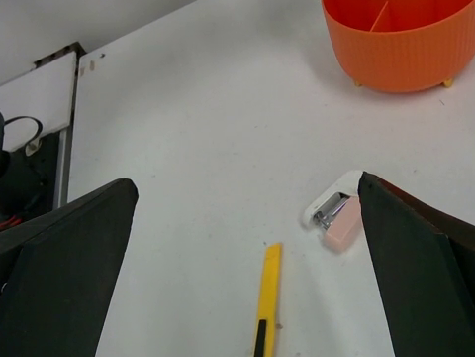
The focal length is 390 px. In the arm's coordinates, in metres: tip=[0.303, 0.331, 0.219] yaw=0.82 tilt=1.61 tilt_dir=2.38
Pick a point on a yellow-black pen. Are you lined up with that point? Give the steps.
Yellow-black pen: at (266, 315)
Spot straight below the gripper: (331, 330)
Offset right in the picture ≈ -0.048 m
Offset up in the picture ≈ 0.013 m
Picture right, in the arm's axes = (cos(yaw), sin(yaw)) = (cos(0.82), sin(0.82)) = (0.682, 0.731)
Picture up, in the arm's axes = (-sin(yaw), cos(yaw)) = (-0.731, 0.682)
Move = offset right × picture right + offset up × picture up = -0.048 × (0.682, 0.731) + 0.013 × (-0.731, 0.682) = (-0.042, -0.026) m
Target = tip + move = (0.303, 0.331) + (-0.042, -0.026) = (0.261, 0.305) m
Distance to move = √((-0.042)² + (-0.026)²) = 0.049 m
Lined up (within 0.02 m)? 0.049 ≥ 0.02, so no
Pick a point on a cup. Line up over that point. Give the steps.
Cup: at (407, 3)
Spot straight below the gripper: (331, 330)
Offset right in the picture ≈ 0.113 m
Offset up in the picture ≈ 0.228 m
Picture right, in the arm's axes = (cos(yaw), sin(yaw)) = (cos(0.82), sin(0.82)) = (0.682, 0.731)
Picture up, in the arm's axes = (-sin(yaw), cos(yaw)) = (-0.731, 0.682)
Move = offset right × picture right + offset up × picture up = 0.113 × (0.682, 0.731) + 0.228 × (-0.731, 0.682) = (-0.090, 0.238) m
Target = tip + move = (0.303, 0.331) + (-0.090, 0.238) = (0.213, 0.569) m
Distance to move = √((-0.090)² + 0.238²) = 0.254 m
Lined up already (within 0.02 m)? 0.254 ≥ 0.02, so no
